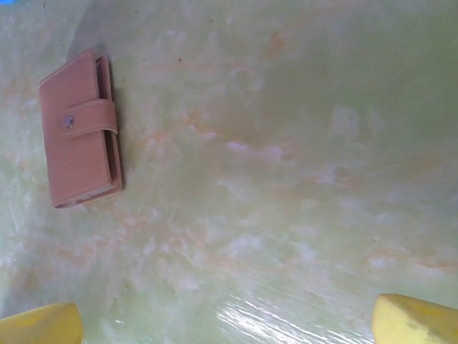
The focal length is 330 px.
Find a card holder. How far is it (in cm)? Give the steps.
Pixel: (78, 108)
Endpoints: (72, 60), (88, 200)
Size in the image = √((88 − 72)² + (200 − 60)²) = 141 px
Physical size ≈ 10.6 cm
Distance from the camera = focal length × physical size / size in the image = 330 × 10.6 / 141 = 24.8 cm
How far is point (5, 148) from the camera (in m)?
0.338
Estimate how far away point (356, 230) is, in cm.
15.1
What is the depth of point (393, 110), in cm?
14.4
